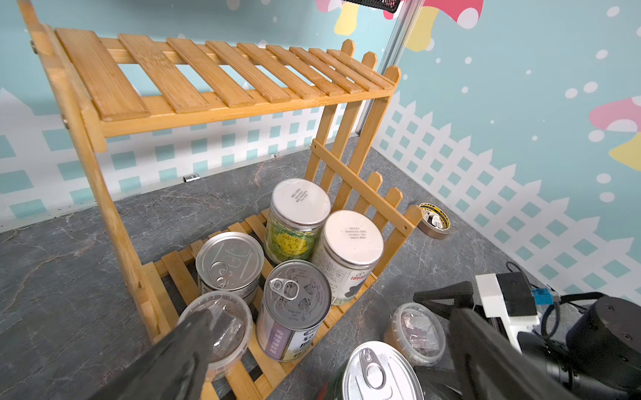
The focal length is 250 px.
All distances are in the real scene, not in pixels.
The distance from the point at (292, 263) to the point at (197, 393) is 21 cm.
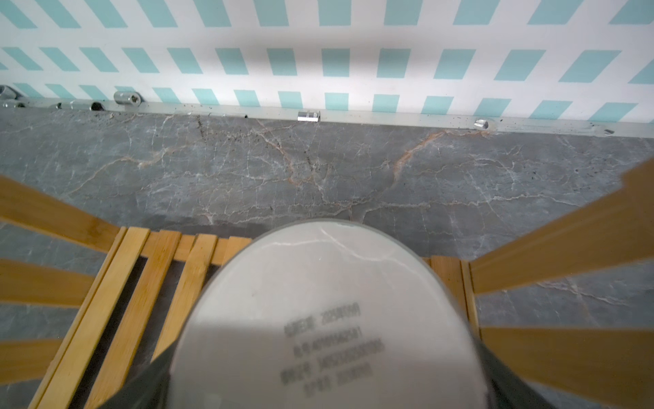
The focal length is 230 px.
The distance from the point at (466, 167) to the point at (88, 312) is 34 cm.
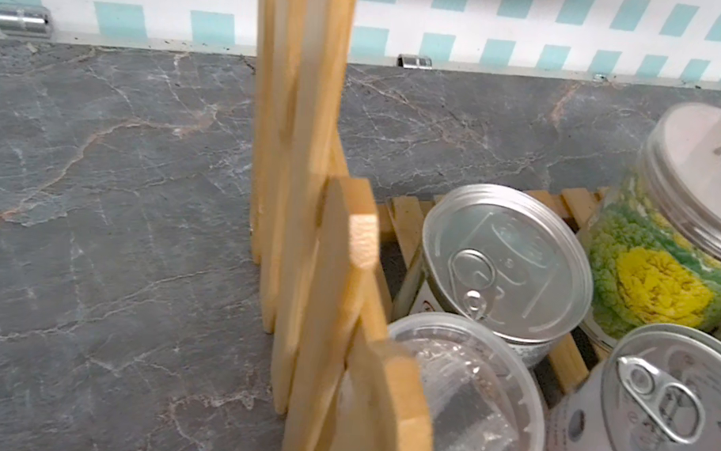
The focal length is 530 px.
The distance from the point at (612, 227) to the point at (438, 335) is 12 cm.
